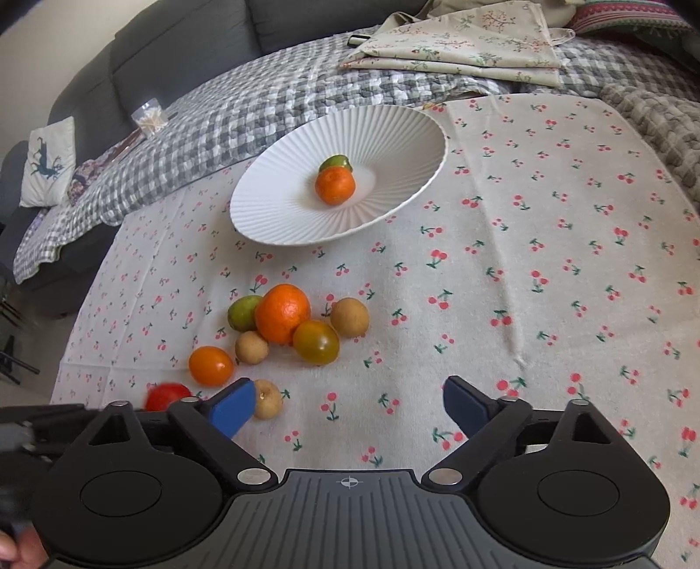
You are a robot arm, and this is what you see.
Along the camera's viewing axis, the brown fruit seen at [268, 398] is 8.0 inches out.
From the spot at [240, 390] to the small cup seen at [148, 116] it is 29.7 inches.
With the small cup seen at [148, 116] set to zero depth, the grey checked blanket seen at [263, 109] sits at -5.5 inches.
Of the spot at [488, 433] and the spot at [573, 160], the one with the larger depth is the spot at [573, 160].
